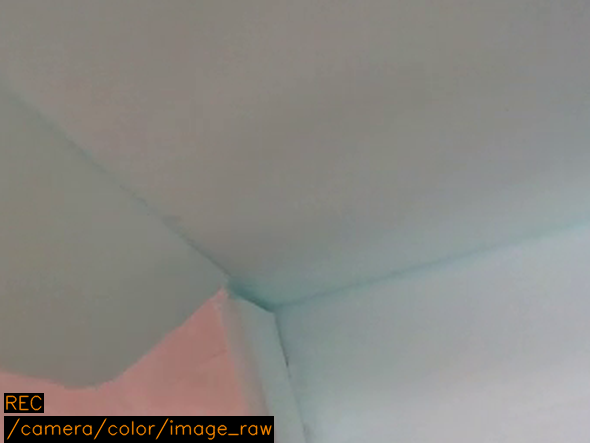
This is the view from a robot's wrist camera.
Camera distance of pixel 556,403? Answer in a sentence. Pixel 556,403 lies at roughly 18.3 cm from the camera.
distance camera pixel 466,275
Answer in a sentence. The depth at pixel 466,275 is 19.5 cm.
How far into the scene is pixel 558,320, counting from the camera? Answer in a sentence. The z-distance from the camera to pixel 558,320 is 18.8 cm.
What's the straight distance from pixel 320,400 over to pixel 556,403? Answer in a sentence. In the real scene, pixel 320,400 and pixel 556,403 are separated by 6.5 cm, point to point.
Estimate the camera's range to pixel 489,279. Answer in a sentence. Pixel 489,279 lies at roughly 19.4 cm from the camera.
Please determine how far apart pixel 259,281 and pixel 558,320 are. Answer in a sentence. As the crow flies, pixel 259,281 to pixel 558,320 is 8.3 cm.
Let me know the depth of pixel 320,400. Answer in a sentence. From where the picture was taken, pixel 320,400 is about 19.6 cm away.
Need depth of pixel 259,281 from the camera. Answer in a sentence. From the viewpoint of this photo, pixel 259,281 is 17.5 cm away.
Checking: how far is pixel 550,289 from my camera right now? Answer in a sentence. Pixel 550,289 is at a depth of 19.0 cm.
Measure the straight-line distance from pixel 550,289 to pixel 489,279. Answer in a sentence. The distance of pixel 550,289 from pixel 489,279 is about 1.6 cm.
